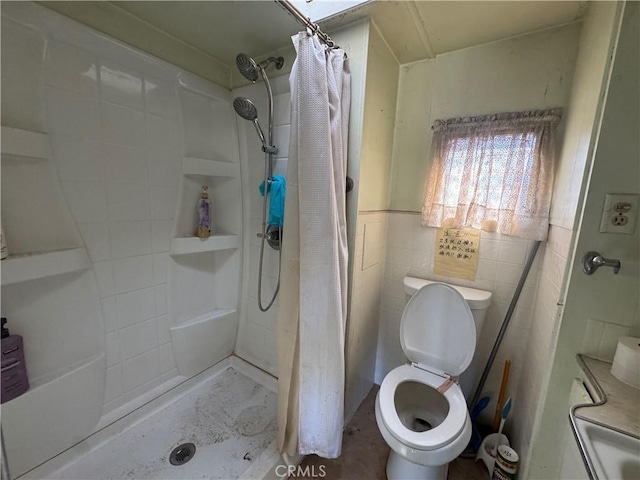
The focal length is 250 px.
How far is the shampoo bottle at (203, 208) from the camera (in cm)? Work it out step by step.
Edge pixels: (203, 185), (203, 238)
True size: about 33.3 cm
Apparent size = 238 - 185 = 53 px
Distance = focal length * true size / apparent size = 250 * 33.3 / 53 = 157.1 cm
